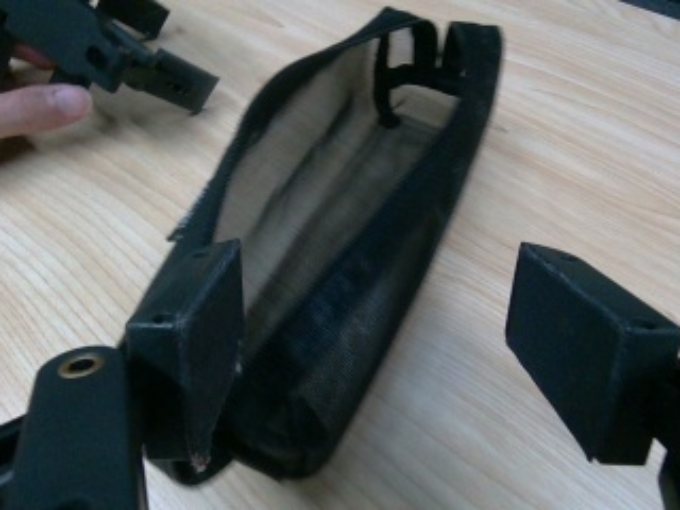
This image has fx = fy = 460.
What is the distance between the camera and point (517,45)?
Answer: 31.6 cm.
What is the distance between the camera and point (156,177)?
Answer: 24.0 cm.
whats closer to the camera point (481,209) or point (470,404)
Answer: Point (470,404).
